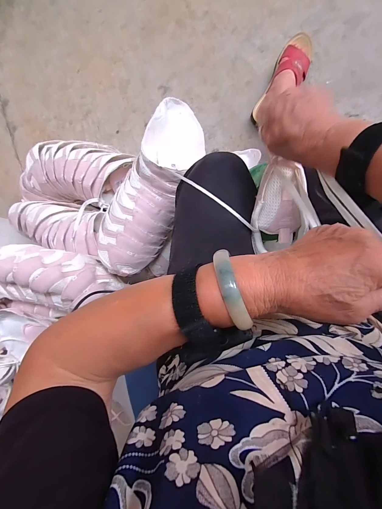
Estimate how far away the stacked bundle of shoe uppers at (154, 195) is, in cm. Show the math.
Edges: (190, 108), (112, 273)
Real size ≈ 39.9 cm
Apparent size = √((190 - 112)² + (273 - 108)²) = 183 px
Focal length ≈ 240 px
Depth = focal length × real size / apparent size = 240 × 39.9 / 183 = 52.3 cm
